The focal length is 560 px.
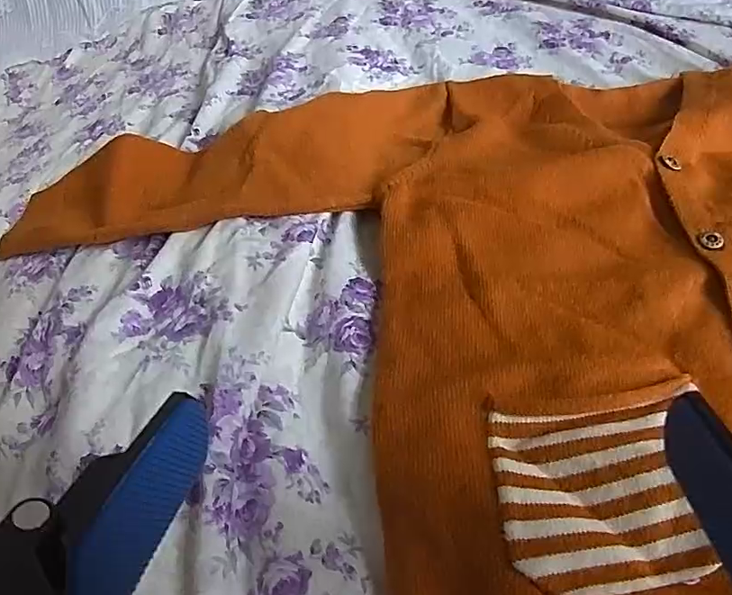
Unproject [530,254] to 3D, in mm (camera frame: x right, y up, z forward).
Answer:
(75, 19, 244)

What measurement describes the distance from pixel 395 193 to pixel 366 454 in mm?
139

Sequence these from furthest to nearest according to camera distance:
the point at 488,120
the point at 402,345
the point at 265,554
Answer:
1. the point at 488,120
2. the point at 402,345
3. the point at 265,554

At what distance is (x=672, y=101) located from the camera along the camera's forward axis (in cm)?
32.2

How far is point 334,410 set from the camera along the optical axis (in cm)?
21.3

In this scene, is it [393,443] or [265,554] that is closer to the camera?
[265,554]

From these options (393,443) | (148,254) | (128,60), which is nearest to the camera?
(393,443)

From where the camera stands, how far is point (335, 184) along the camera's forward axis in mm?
297

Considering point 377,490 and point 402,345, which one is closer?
point 377,490

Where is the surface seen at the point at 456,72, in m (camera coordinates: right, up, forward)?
(0.068, 0.175, 0.402)

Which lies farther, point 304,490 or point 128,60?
point 128,60

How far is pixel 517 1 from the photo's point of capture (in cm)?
47.9

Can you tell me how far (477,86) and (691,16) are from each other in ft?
0.77

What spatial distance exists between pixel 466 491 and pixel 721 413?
0.310 ft

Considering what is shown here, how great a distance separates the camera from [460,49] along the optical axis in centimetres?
42.7

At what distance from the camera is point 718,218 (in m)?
0.23

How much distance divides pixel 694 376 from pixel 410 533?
0.12 metres

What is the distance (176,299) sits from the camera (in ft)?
0.82

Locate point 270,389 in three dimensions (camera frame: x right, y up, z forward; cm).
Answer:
(-3.8, -3.7, 21.8)

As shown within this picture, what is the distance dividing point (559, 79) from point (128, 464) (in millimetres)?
401

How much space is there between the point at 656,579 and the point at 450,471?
0.256 feet

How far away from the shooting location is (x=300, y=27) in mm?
479

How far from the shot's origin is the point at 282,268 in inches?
10.16
